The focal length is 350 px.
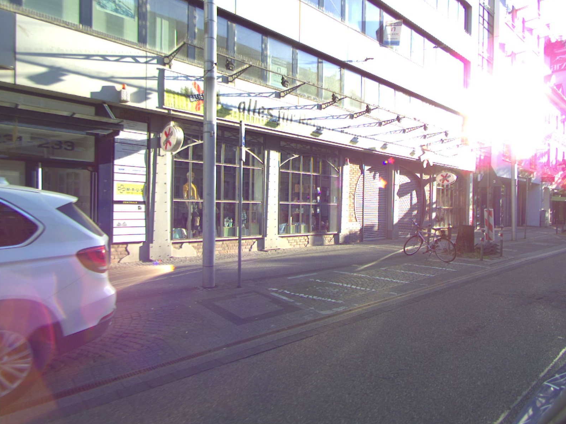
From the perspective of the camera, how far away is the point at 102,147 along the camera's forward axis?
7922 millimetres

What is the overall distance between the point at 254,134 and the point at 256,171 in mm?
1187

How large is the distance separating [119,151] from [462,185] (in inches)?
775

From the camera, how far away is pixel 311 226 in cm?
1287

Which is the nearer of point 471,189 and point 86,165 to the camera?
point 86,165

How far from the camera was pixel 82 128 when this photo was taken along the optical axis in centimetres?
716

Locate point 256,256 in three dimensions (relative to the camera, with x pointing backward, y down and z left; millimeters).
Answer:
(-9947, 1209, 758)

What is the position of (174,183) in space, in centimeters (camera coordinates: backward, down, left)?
(-932, -74, 291)

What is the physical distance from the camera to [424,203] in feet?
62.5

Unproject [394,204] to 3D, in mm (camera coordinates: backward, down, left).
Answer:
(-16305, -340, -5081)

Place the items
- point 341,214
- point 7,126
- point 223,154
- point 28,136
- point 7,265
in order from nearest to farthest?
point 7,265
point 7,126
point 28,136
point 341,214
point 223,154

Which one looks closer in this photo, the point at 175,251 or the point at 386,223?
the point at 175,251

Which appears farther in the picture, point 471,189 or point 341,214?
point 471,189

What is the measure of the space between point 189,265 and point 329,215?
21.6 ft

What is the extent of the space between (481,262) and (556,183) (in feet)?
103

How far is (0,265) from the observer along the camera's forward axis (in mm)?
2657

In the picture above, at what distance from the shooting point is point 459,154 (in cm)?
1943

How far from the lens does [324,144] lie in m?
13.2

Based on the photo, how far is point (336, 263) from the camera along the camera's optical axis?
920cm

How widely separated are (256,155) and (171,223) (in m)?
3.46

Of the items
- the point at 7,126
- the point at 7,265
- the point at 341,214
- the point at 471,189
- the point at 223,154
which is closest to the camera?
the point at 7,265

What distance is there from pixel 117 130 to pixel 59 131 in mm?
1374

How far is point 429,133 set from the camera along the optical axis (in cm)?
1715
